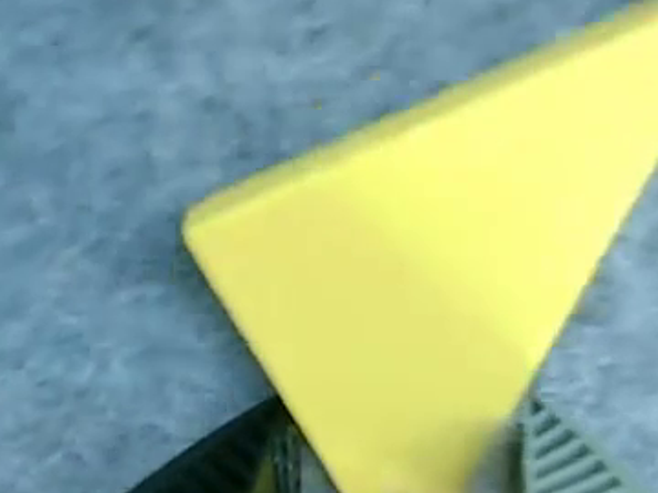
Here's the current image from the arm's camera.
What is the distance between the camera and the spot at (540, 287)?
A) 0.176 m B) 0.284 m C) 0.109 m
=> C
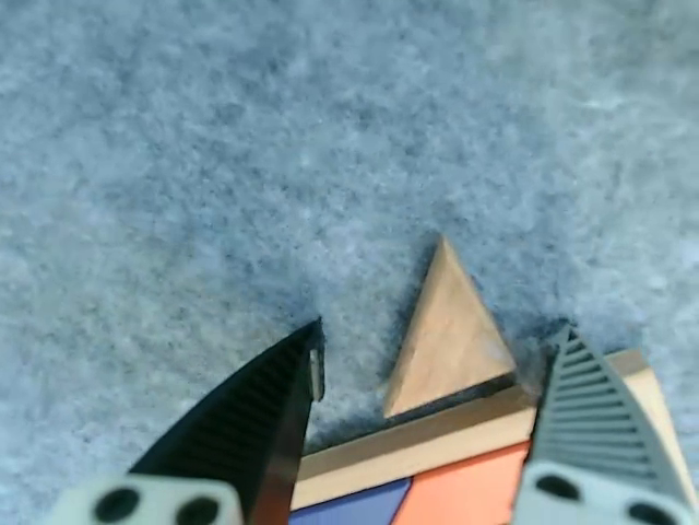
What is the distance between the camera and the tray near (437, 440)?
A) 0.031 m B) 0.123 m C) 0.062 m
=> B
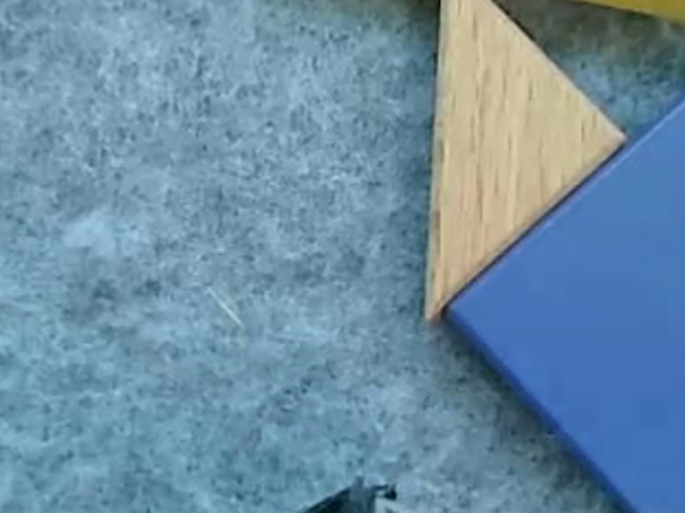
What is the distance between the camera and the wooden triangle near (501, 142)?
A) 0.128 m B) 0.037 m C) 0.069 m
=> A
